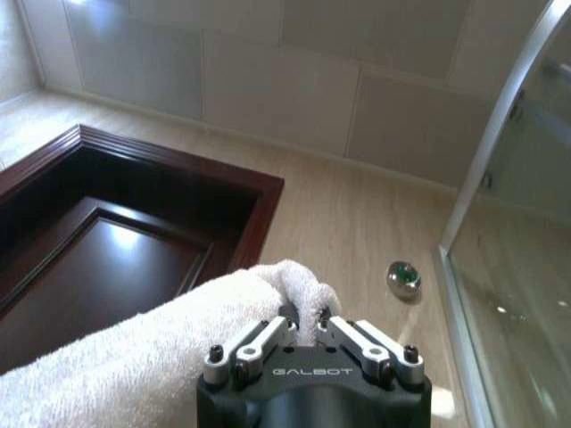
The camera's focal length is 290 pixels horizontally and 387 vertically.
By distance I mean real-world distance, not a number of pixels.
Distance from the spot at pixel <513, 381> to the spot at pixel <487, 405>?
6.9 centimeters.
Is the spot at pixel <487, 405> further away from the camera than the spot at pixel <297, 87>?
No.
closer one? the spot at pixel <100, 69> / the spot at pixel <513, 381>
The spot at pixel <513, 381>.
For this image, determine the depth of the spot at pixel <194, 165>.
101.8 centimeters.
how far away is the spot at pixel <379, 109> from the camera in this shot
105.9 centimeters.
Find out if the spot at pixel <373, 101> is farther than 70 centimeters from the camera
Yes.
